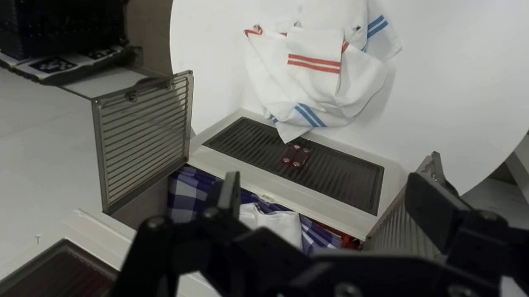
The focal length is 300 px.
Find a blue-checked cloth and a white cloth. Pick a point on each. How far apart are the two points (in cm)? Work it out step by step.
Blue-checked cloth: at (191, 182), depth ≈ 62.5 cm
White cloth: at (316, 68), depth ≈ 66.3 cm
Offset in the image plane ≈ 36.0 cm
Depth offset = 66.3 - 62.5 = 3.8 cm
Total distance = sqrt(offset in the image plane^2 + depth offset^2) = sqrt(36.0^2 + 3.8^2) = 36.2 cm
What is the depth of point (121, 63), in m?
1.876
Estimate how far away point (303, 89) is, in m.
0.709
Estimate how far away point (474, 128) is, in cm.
67.6
